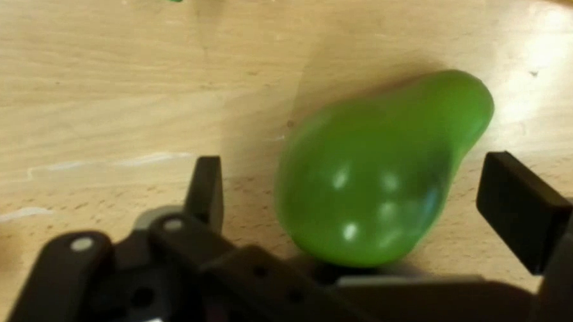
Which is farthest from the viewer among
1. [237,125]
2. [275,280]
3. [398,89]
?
[237,125]

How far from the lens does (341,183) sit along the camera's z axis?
0.537ft

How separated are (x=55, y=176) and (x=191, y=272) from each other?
0.16 m

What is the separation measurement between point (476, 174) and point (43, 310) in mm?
200

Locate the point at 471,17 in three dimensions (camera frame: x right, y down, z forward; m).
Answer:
(0.078, -0.061, 0.198)

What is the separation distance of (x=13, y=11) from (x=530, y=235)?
21.3 centimetres

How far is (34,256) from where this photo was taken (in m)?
0.24

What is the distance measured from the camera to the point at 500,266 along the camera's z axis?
0.25m

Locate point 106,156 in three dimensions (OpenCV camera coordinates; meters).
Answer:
(-0.085, -0.002, 0.223)

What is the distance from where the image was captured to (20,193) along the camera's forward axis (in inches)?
9.09

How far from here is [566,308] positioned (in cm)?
7.7

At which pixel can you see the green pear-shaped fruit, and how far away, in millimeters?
(373,181), 162 millimeters

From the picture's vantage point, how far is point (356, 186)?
16.3 centimetres

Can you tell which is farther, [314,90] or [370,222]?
[314,90]

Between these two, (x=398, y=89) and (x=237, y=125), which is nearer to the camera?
(x=398, y=89)

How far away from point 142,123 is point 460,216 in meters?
0.16

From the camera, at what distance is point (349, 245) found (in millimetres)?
169

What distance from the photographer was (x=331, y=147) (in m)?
0.17
